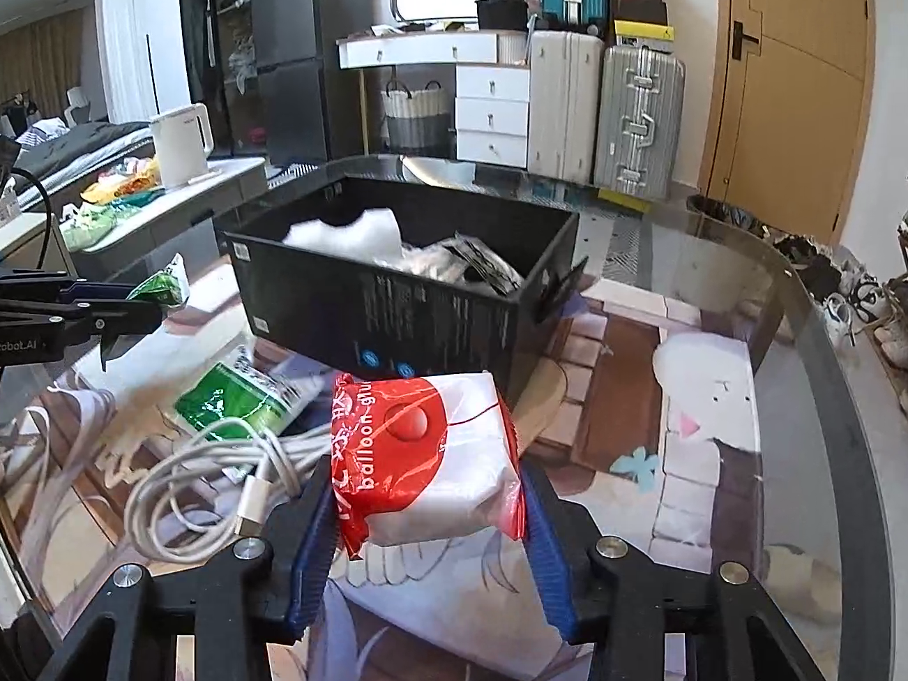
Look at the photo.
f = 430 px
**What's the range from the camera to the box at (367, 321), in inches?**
Around 8.0 in

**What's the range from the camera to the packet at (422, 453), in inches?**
Around 4.3 in

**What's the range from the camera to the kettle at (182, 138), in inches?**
Around 35.4 in

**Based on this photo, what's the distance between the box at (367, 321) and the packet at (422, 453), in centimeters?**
Around 10.5 cm

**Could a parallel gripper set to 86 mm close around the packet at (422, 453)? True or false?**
True

